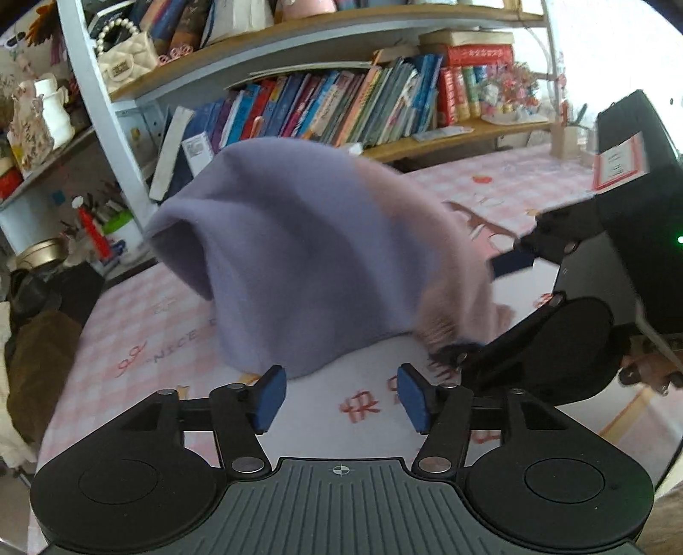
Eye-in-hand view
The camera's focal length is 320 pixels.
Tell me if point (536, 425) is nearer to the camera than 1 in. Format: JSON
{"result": false}
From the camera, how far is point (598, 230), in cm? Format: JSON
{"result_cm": 13.1}
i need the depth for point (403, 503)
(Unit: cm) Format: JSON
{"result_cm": 4.9}
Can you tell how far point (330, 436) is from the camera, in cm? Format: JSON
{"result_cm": 22.0}
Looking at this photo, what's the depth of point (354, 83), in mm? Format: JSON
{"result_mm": 538}
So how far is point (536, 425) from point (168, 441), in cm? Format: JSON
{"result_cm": 10.1}
